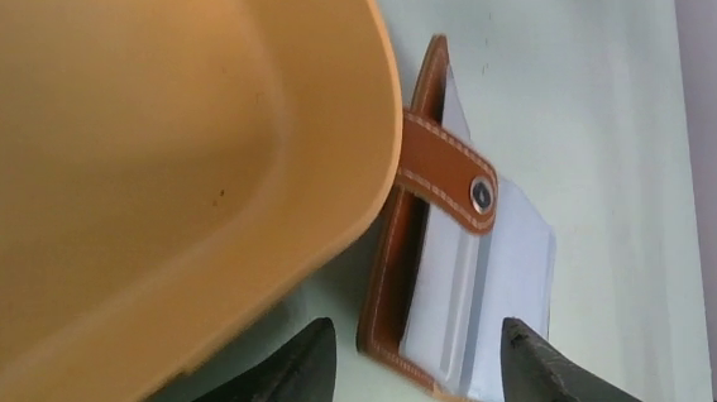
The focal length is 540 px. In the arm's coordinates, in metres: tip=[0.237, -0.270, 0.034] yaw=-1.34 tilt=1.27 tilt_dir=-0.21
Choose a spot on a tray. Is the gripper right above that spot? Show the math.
Tray: pixel (142, 108)
Spot straight below the gripper: (397, 333)
Error right in the picture ~ -0.066 m
Error up in the picture ~ 0.048 m
Picture right, in the arm's axes = (cos(yaw), sin(yaw)) = (cos(-1.34), sin(-1.34)) = (0.229, -0.973)
Picture up, in the arm's axes = (-sin(yaw), cos(yaw)) = (0.973, 0.229)
Move = error right * picture right + error up * picture up = -0.066 * (0.229, -0.973) + 0.048 * (0.973, 0.229) = (0.032, 0.075) m
Target = tip + move = (0.237, -0.270) + (0.032, 0.075) = (0.269, -0.195) m
Length of the move = sqrt(0.032**2 + 0.075**2) = 0.082 m
Lined up (within 0.02 m)? 0.082 >= 0.02, so no
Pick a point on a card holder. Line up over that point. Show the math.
Card holder: pixel (448, 180)
Spot straight below the gripper: (397, 333)
Error right in the picture ~ -0.005 m (measured parallel to the ground, though from here the point appears right of the landing spot)
Error up in the picture ~ 0.039 m
Picture right, in the arm's axes = (cos(yaw), sin(yaw)) = (cos(-1.34), sin(-1.34)) = (0.229, -0.973)
Picture up, in the arm's axes = (-sin(yaw), cos(yaw)) = (0.973, 0.229)
Move = error right * picture right + error up * picture up = -0.005 * (0.229, -0.973) + 0.039 * (0.973, 0.229) = (0.037, 0.014) m
Target = tip + move = (0.237, -0.270) + (0.037, 0.014) = (0.274, -0.256) m
Length of the move = sqrt(0.037**2 + 0.014**2) = 0.040 m
Lined up before moving (within 0.02 m)? 0.040 >= 0.02, so no
